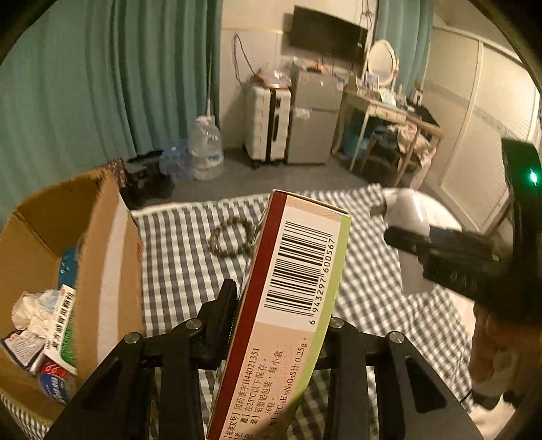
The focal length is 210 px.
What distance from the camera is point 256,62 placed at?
1280mm

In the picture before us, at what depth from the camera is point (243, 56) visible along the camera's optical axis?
122.7 cm

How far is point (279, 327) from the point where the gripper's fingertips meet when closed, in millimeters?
63

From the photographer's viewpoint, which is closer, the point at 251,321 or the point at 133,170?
the point at 251,321

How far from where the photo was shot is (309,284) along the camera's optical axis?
0.07m

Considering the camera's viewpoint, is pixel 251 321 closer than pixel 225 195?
Yes

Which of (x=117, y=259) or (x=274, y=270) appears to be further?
(x=117, y=259)

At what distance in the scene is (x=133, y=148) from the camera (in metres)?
1.56

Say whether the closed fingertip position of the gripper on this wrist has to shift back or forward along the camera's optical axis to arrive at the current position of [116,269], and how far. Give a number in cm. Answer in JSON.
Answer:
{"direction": "forward", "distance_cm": 3.9}

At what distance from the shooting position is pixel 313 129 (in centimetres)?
143.9

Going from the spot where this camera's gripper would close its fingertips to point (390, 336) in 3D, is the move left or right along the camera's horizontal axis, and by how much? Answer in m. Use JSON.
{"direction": "right", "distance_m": 0.051}

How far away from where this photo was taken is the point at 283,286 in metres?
0.07

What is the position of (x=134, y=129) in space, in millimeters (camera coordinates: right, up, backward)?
(-1146, 918, -1444)

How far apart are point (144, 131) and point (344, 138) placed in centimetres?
192.1

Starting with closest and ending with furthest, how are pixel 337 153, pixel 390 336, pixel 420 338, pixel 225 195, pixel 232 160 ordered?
pixel 390 336 < pixel 420 338 < pixel 225 195 < pixel 232 160 < pixel 337 153

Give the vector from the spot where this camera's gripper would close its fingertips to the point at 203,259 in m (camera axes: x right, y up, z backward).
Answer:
(-0.086, -0.006, -0.164)

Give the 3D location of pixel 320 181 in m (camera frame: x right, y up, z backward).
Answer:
(0.453, 0.398, -1.563)

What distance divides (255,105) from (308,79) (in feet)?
1.42

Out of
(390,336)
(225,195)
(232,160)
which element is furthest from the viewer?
(232,160)

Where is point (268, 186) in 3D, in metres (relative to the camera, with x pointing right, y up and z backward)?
(0.042, 0.323, -1.457)

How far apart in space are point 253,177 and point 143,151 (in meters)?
1.13

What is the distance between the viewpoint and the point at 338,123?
5.708ft

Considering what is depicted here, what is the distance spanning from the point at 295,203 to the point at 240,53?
71.54 inches

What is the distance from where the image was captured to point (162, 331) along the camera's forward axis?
0.22 m

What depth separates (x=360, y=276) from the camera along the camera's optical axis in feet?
0.96

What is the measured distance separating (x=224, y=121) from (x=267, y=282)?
6.151 ft
